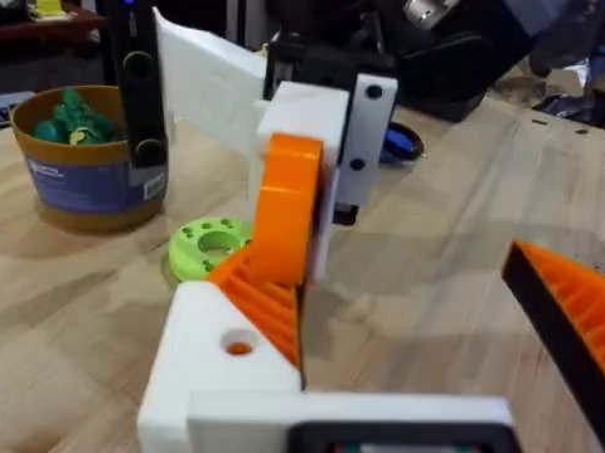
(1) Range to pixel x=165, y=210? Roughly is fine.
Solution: It's about 0.48 m away.
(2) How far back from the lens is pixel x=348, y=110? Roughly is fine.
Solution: About 0.21 m.
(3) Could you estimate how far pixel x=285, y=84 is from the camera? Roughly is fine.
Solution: I'd estimate 0.21 m.
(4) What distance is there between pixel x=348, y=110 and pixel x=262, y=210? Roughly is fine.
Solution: roughly 0.09 m
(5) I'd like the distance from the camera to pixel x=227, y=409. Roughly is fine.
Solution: Looks like 0.12 m.
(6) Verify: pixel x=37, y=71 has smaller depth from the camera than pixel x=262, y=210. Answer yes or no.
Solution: No
